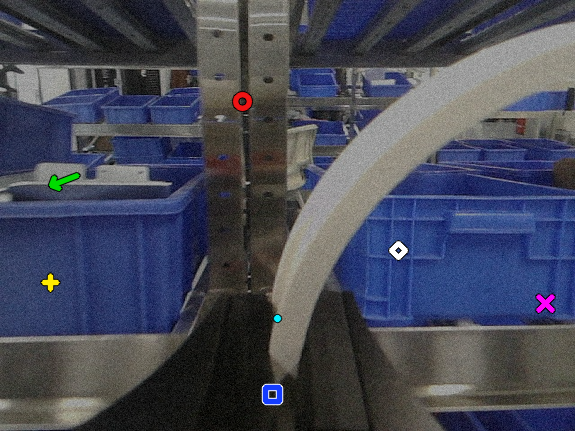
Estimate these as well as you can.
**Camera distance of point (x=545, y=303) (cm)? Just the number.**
58.0

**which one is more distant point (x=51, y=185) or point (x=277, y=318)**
point (x=51, y=185)

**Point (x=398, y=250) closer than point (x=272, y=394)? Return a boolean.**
False

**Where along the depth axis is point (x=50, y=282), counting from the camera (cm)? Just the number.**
46.5

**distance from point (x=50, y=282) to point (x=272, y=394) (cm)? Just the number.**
45.8

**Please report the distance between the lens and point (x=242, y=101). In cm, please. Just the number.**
52.3

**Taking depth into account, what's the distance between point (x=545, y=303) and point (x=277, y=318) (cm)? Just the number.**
61.6

